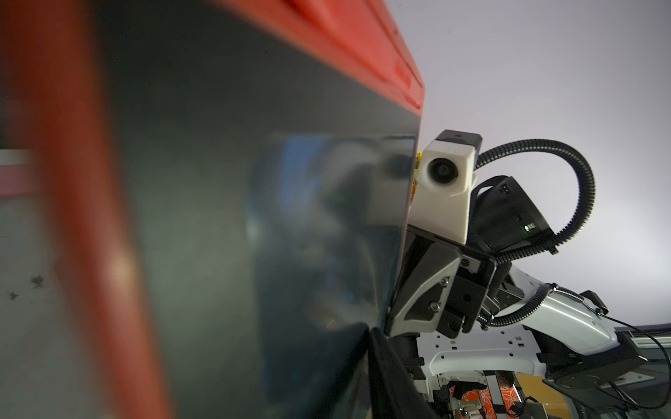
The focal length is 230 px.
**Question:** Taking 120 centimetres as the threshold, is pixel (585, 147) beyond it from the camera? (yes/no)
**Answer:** No.

